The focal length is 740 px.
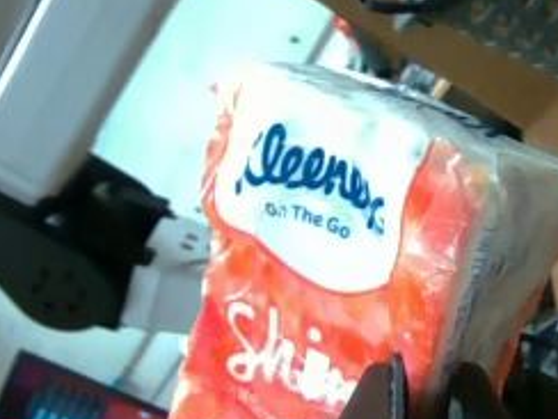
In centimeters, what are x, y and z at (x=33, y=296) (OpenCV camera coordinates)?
(-14.0, 4.9, 47.9)

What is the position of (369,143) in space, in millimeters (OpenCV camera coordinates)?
(12, -8, 95)

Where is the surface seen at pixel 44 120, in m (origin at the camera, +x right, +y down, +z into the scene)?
(-0.125, -0.050, 0.435)

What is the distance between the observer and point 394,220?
0.301 feet

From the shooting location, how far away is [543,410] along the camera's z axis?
470mm

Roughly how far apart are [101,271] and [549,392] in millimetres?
289

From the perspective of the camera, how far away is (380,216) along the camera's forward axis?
0.093 meters

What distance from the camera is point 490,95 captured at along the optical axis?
97.0cm

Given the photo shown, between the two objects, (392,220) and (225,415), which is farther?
(225,415)

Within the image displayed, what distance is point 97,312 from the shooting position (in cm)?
47.6

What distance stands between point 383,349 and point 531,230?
2.5cm

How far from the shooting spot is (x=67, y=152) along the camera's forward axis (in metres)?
0.444

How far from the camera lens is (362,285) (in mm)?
97

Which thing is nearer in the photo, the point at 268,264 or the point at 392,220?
the point at 392,220

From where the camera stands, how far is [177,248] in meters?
0.494

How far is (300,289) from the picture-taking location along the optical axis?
0.107 metres

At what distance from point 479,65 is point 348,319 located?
91.1 cm

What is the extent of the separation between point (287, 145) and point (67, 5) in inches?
12.78
